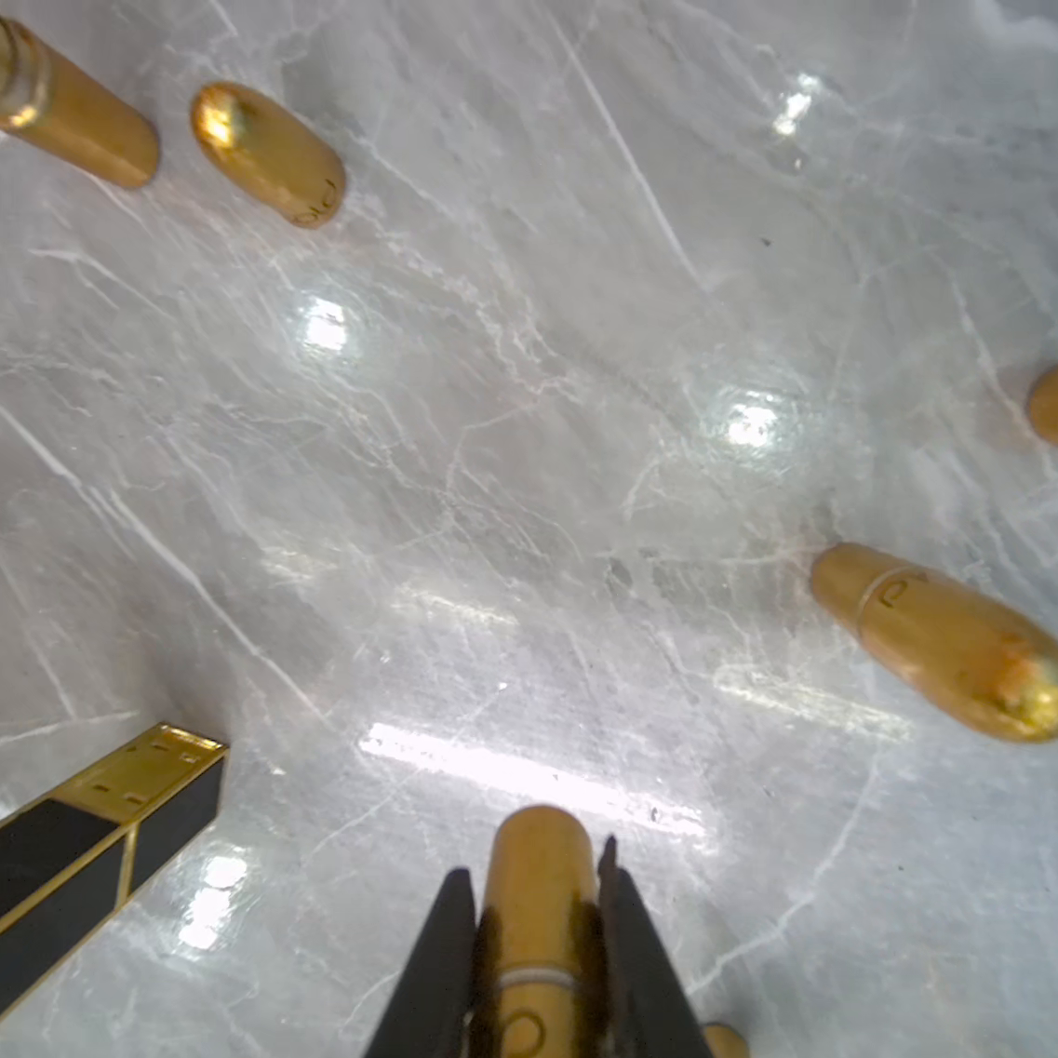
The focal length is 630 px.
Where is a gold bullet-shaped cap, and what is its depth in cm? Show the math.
Pixel: (257, 141)
Opposite edges: (240, 187), (294, 116)
Size in pixels = sqrt((294 - 240)^2 + (187 - 116)^2) = 89 px
Actual size ≈ 1.8 cm
Depth = focal length * actual size / size in pixels = 630 * 1.8 / 89 = 12.7 cm
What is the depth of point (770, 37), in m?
0.14
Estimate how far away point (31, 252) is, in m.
0.17
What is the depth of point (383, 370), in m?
0.16
